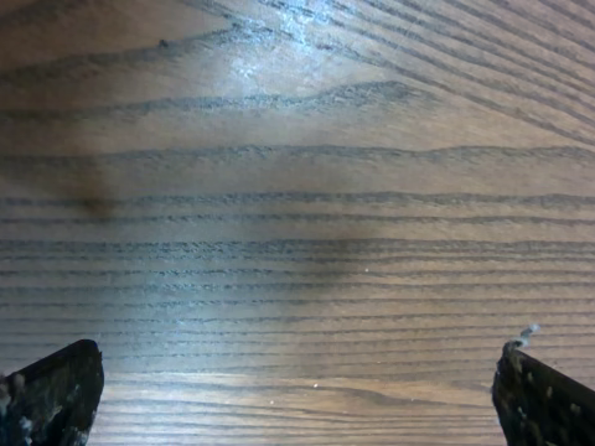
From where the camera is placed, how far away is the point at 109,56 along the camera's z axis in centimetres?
9.9

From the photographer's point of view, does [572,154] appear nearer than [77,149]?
No

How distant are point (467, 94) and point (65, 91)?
0.116 m

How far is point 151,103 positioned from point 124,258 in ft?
0.158

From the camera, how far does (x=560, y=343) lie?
20.2 centimetres

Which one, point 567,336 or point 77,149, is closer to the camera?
point 77,149

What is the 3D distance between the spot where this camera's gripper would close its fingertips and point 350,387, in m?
0.093

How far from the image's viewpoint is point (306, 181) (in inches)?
5.01

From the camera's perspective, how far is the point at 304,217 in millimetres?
133

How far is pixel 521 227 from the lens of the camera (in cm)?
15.9

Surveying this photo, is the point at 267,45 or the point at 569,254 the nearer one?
the point at 267,45

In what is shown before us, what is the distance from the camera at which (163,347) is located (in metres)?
0.142

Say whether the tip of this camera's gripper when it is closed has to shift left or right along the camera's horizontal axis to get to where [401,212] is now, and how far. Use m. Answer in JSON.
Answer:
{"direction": "right", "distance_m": 0.036}

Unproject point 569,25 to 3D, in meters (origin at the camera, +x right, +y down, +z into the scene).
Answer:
(0.086, -0.063, 0.125)

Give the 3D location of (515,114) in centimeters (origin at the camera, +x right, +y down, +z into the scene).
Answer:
(7.4, -3.7, 13.5)

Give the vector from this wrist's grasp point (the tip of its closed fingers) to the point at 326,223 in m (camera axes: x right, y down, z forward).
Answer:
(0.009, -0.034, 0.041)

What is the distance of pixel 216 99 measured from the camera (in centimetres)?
11.0

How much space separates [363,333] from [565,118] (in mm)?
110

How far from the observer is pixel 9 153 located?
0.103 meters

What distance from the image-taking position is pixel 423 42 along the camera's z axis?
0.382 ft

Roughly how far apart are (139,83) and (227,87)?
22mm

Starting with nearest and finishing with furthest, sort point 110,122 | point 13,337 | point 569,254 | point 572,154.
1. point 110,122
2. point 13,337
3. point 572,154
4. point 569,254

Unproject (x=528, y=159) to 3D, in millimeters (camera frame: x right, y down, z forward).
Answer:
(84, -23, 145)

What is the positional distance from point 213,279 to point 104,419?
0.072 meters

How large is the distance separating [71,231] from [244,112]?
6.1 cm

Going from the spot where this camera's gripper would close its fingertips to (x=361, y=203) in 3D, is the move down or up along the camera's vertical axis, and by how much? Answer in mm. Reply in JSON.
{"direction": "up", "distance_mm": 40}

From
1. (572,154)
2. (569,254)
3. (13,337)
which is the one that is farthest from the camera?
(569,254)
